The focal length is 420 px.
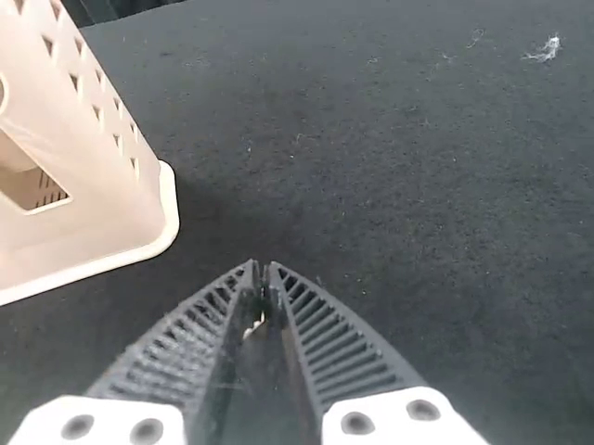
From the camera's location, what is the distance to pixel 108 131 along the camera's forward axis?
0.602ft

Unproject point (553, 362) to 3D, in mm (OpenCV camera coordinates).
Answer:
(99, 55, 160)

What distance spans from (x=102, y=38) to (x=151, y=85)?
101 millimetres

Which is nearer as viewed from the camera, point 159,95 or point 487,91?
point 487,91

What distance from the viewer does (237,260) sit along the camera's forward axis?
213mm

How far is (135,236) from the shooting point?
21.6cm

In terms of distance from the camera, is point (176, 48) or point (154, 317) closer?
point (154, 317)

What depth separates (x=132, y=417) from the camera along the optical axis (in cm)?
7.4

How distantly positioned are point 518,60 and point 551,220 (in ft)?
0.36

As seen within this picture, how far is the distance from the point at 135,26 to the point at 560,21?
32.4 centimetres

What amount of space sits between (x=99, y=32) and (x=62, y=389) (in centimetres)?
31.0

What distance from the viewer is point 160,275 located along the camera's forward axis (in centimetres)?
21.9

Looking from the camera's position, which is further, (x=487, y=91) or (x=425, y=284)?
(x=487, y=91)

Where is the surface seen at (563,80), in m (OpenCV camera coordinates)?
(0.151, -0.076, 0.233)

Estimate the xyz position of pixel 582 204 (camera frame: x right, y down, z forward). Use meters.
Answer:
(0.132, -0.006, 0.192)

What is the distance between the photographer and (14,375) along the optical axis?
20.6 cm

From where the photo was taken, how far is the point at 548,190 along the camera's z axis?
19.9 centimetres

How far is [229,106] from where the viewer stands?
0.923ft

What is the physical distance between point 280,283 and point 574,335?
0.12 m

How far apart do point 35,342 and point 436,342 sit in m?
0.19

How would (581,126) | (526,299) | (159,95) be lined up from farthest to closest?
(159,95), (581,126), (526,299)

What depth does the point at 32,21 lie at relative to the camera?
0.14m

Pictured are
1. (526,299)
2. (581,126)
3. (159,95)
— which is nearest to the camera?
(526,299)
